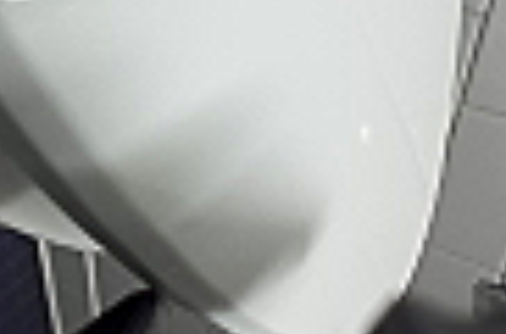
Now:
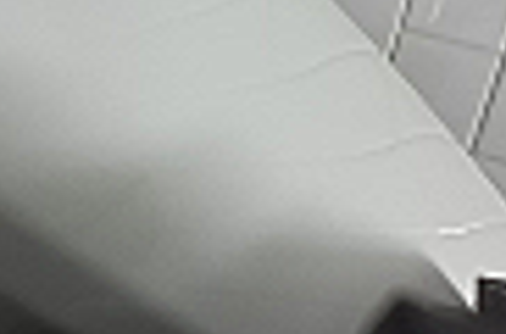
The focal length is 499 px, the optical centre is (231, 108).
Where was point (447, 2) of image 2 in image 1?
out of view
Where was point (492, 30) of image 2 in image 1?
out of view
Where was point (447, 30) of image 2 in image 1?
out of view
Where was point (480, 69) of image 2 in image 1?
out of view
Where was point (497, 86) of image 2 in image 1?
out of view
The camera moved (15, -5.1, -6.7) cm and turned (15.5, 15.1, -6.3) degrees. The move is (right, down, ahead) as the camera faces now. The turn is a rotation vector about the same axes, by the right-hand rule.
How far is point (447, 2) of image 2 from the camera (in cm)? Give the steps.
Same point in image 1: out of view, so can't triangulate
Depth ≈ 32.9 cm
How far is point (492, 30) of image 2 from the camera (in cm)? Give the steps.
Same point in image 1: out of view, so can't triangulate
Depth ≈ 33.1 cm
